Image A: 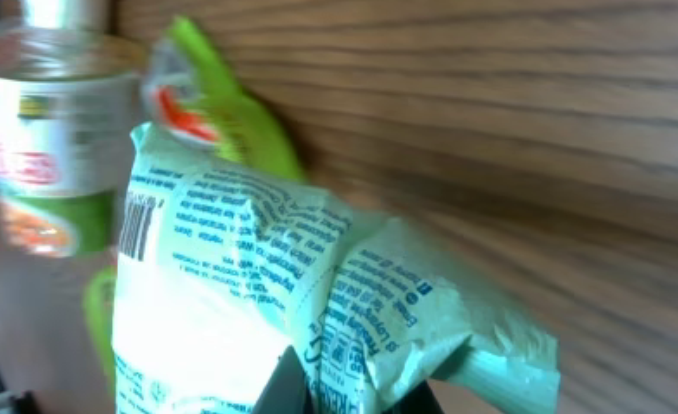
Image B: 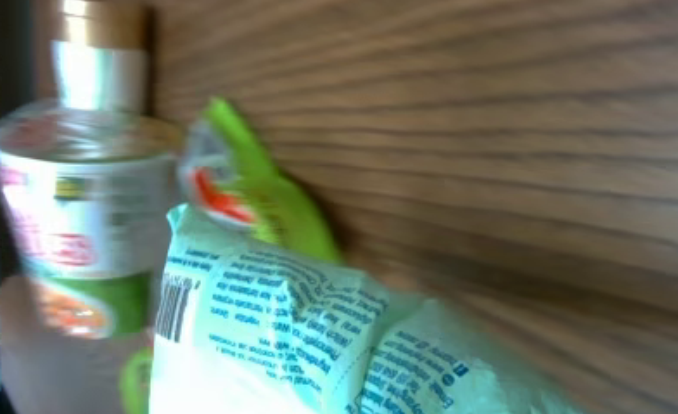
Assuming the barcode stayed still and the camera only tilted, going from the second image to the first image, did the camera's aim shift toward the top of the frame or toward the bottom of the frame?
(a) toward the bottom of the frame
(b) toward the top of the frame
(a) toward the bottom of the frame
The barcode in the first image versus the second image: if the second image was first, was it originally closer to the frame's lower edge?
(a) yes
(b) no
(a) yes
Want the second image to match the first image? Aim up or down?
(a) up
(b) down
(b) down
